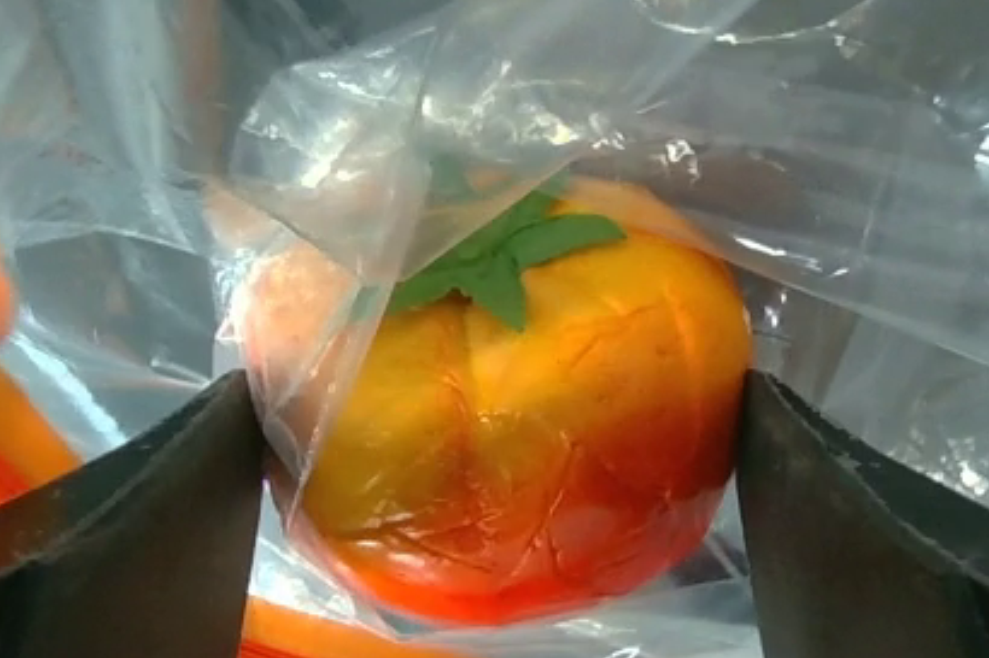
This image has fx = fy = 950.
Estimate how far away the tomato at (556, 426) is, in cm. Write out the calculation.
Physical size: about 6.6 cm
Endpoints: (317, 556), (746, 324)
Apparent size = sqrt((746 - 317)^2 + (556 - 324)^2) = 488 px
Depth = focal length * physical size / apparent size = 950 * 6.6 / 488 = 12.8 cm
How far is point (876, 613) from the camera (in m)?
0.091
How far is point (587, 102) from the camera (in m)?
0.155
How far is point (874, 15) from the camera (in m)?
0.143
